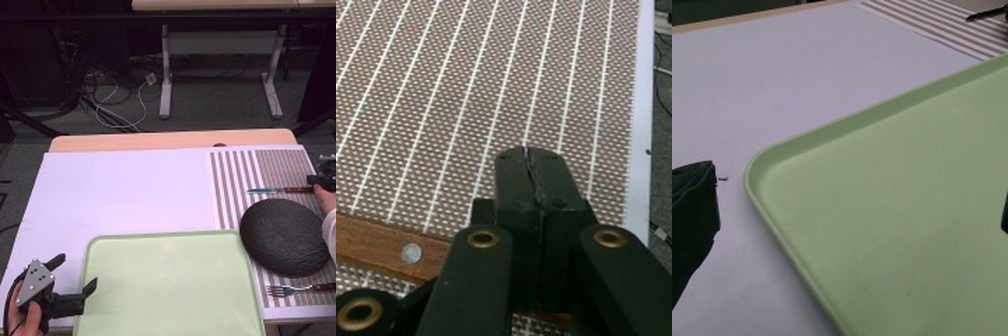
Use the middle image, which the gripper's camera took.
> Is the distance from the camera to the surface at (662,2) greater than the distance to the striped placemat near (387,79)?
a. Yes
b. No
a. Yes
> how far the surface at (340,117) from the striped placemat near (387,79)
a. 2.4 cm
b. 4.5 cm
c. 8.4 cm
a. 2.4 cm
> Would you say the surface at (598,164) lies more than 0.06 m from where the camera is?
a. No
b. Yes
b. Yes
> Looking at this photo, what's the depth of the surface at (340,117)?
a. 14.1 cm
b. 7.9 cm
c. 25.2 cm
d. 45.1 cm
a. 14.1 cm
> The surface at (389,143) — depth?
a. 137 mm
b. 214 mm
a. 137 mm
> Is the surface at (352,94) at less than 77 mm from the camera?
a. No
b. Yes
a. No
